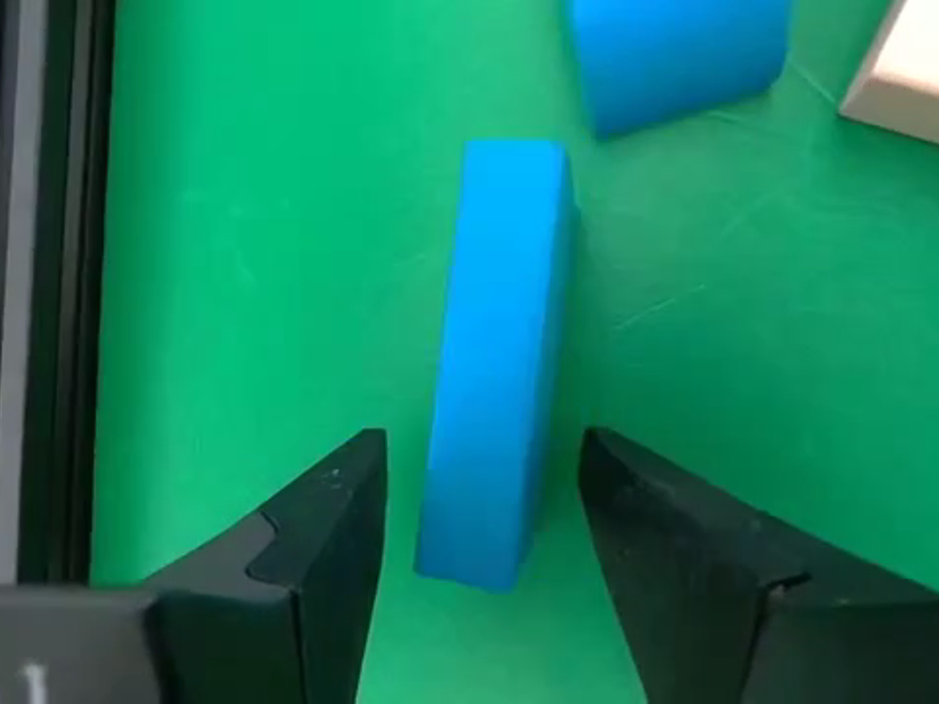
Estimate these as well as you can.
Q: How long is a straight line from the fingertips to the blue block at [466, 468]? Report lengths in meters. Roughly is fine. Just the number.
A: 0.02
